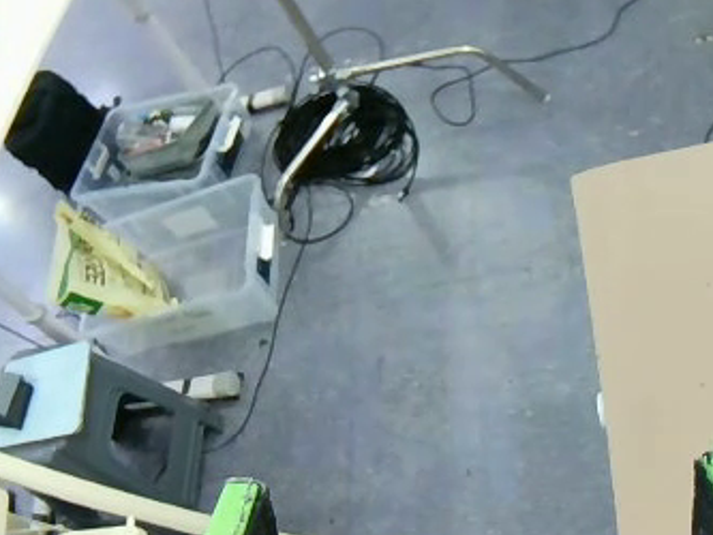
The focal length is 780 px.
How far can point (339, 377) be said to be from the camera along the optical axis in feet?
5.64

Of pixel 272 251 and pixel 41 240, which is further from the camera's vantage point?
pixel 41 240

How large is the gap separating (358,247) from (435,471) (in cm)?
62.4

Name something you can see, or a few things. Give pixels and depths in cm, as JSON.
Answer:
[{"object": "floor", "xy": [410, 307], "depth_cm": 174.3}]

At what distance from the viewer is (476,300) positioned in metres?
1.68

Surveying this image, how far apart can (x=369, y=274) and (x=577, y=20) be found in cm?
91.7

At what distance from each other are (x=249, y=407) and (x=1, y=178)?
5.673 ft

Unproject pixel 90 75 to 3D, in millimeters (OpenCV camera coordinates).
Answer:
(-1113, -786, 3041)

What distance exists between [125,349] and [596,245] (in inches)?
65.56

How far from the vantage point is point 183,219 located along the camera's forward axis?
6.672 ft

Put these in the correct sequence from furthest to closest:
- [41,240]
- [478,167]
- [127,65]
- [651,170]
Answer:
[127,65] → [41,240] → [478,167] → [651,170]

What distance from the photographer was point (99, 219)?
2.31 m

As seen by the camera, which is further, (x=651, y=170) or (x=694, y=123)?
(x=694, y=123)

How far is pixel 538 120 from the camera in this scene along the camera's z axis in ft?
6.15

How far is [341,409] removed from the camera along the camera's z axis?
5.491 feet

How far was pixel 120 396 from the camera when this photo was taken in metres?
1.55

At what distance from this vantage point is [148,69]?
9.388ft

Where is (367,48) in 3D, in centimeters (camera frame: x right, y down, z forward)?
(2.4, -66.9, 231.0)
